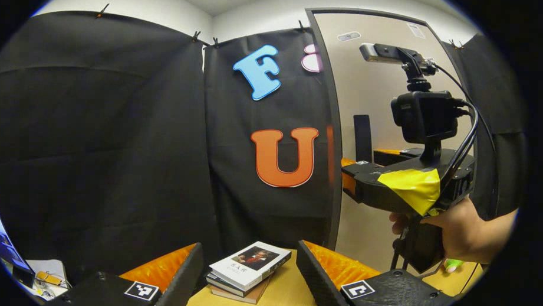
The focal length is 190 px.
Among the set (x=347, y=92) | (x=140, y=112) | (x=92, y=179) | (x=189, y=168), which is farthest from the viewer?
(x=189, y=168)

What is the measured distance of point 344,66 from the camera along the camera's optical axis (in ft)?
1.10

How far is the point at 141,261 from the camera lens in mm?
578

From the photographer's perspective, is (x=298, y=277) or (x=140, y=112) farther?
(x=140, y=112)

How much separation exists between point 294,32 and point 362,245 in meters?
1.19

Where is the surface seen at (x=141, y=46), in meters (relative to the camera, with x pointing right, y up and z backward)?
(-0.596, 0.595, -0.604)

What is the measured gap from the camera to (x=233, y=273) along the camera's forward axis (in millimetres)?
458

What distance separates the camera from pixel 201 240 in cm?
83.6

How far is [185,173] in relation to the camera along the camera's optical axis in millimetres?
819

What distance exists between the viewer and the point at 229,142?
0.92 meters

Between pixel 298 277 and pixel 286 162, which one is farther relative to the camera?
pixel 286 162

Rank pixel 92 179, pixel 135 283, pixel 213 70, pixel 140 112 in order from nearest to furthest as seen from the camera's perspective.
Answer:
pixel 135 283 < pixel 92 179 < pixel 140 112 < pixel 213 70

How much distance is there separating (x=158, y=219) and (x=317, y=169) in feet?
2.49

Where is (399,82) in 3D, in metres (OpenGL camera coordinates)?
(0.270, 0.169, -0.301)

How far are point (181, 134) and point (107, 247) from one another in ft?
2.32

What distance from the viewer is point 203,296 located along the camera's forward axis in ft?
1.42

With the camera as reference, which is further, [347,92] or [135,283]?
[347,92]

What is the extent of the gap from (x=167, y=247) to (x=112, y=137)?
627 mm

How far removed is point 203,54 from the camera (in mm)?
978

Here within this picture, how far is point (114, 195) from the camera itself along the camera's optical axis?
21.75 inches

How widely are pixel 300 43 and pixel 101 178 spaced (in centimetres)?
123.7

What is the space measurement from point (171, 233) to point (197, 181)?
32.5 centimetres

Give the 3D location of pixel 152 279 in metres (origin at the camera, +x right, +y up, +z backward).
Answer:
(-0.065, -0.080, -0.067)
